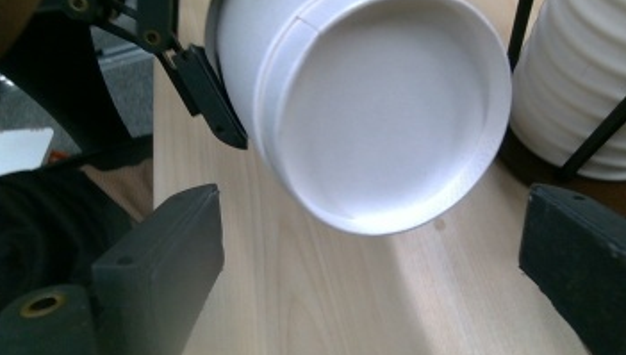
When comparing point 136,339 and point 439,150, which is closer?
point 136,339

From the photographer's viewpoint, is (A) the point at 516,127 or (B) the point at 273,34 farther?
(A) the point at 516,127

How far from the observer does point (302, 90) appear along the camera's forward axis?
0.269 ft

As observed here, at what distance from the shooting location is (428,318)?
0.18 metres

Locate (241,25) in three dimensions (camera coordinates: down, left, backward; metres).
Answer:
(-0.043, 0.020, -0.111)

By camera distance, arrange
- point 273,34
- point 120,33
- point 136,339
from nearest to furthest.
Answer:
point 136,339 < point 273,34 < point 120,33

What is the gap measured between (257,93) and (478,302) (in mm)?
148

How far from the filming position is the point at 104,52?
51.37 inches

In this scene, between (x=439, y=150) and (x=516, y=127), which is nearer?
(x=439, y=150)

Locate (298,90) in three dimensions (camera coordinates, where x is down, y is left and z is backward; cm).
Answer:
(-1.8, 0.3, -8.2)

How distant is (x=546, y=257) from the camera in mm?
84

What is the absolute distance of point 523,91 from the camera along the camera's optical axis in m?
0.18

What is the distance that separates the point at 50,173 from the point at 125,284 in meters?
0.33

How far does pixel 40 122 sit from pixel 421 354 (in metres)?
1.20

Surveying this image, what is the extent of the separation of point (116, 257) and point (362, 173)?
0.185ft

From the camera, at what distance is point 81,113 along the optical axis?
0.43 meters

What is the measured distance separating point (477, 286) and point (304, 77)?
14.6cm

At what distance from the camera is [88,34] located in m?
0.38

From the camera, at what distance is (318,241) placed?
0.20 meters

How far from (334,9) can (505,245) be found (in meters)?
0.16

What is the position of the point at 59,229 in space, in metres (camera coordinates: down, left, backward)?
(0.036, 0.177, -0.281)

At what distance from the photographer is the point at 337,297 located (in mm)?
188

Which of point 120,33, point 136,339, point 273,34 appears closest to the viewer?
point 136,339
